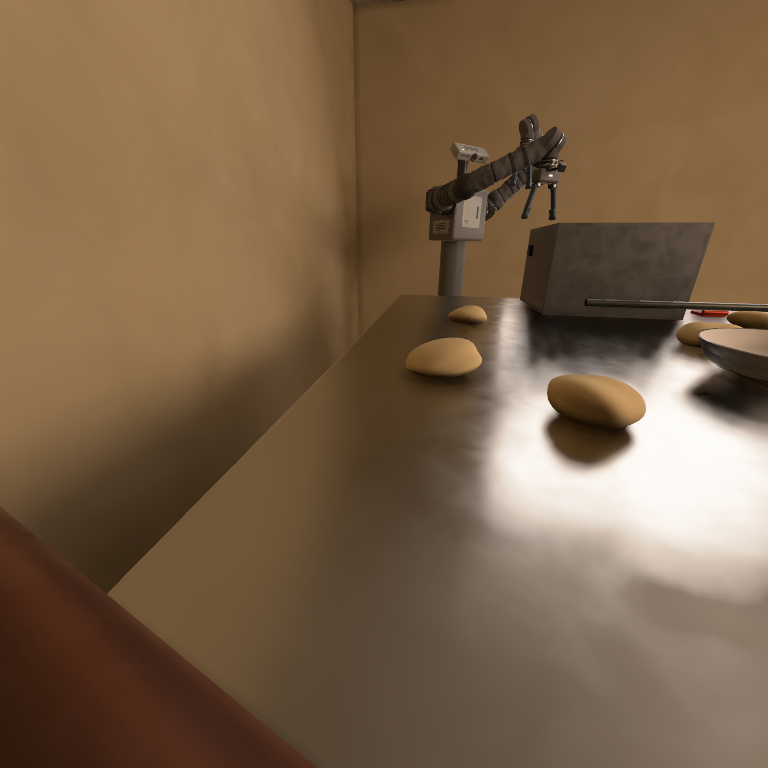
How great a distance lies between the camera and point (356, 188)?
2763mm

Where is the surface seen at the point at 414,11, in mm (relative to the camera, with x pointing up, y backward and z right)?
(2541, -2311, 208)

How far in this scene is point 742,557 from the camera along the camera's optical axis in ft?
0.782

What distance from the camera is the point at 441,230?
1.877 metres

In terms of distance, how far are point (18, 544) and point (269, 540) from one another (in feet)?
0.430

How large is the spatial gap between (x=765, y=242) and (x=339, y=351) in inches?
126.02

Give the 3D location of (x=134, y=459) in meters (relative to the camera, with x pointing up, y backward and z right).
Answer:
(-0.195, -0.874, -0.644)

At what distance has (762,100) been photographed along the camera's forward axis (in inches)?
86.11

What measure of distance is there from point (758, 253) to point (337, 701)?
3772 millimetres

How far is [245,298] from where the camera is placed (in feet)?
4.323

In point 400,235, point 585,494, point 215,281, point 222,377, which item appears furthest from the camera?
point 400,235

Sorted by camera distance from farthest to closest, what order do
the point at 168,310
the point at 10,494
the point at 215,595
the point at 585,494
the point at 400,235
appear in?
the point at 400,235, the point at 168,310, the point at 10,494, the point at 585,494, the point at 215,595

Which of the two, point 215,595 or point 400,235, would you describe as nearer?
point 215,595

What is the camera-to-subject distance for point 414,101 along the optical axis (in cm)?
249.1

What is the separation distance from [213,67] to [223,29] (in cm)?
15.7

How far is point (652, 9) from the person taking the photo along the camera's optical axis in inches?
83.53

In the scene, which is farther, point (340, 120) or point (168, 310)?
point (340, 120)

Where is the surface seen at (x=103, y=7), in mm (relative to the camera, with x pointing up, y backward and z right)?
(801, -721, -597)

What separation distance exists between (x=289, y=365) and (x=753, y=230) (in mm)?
3372

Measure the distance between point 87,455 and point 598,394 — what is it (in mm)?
986

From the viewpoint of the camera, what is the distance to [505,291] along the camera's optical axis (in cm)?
285.9

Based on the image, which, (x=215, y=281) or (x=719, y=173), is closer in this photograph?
(x=215, y=281)

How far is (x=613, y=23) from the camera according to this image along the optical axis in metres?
2.173
